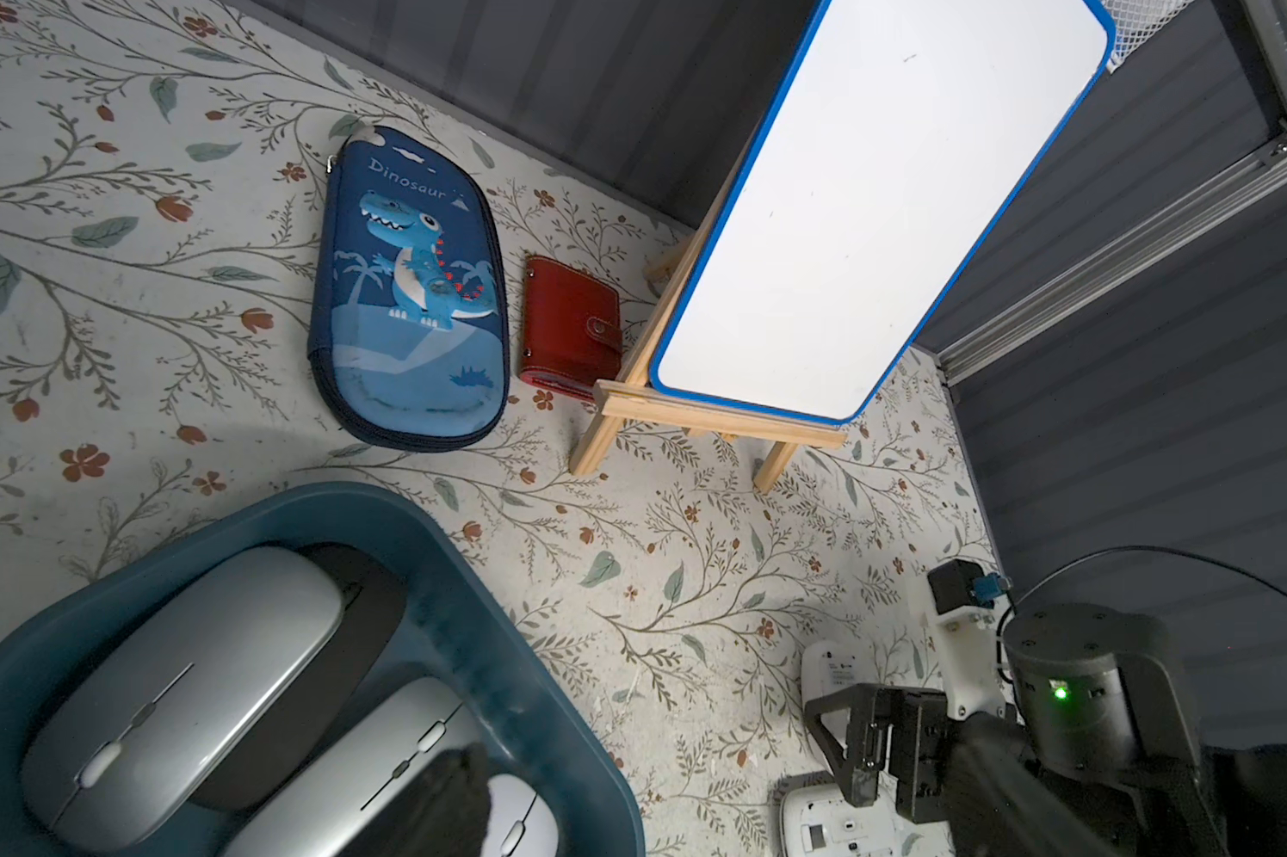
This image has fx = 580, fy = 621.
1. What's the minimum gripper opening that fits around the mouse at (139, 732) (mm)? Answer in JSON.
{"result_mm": 57}
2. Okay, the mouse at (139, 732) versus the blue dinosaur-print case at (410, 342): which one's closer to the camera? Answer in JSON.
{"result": "mouse"}
